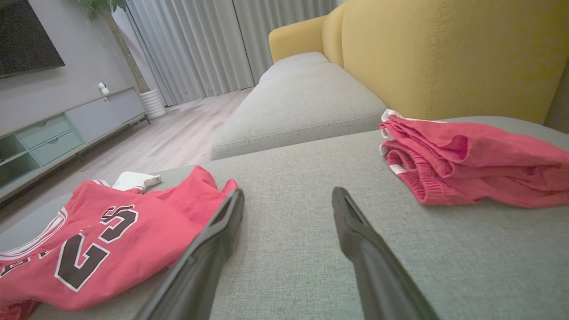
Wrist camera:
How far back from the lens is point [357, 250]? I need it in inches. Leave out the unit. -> 3.2
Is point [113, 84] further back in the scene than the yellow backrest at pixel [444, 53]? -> Yes.
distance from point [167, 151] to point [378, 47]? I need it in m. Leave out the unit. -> 1.675
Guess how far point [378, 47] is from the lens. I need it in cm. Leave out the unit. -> 70.0
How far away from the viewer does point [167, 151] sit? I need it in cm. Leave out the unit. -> 178.0
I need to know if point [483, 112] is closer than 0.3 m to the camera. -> No.
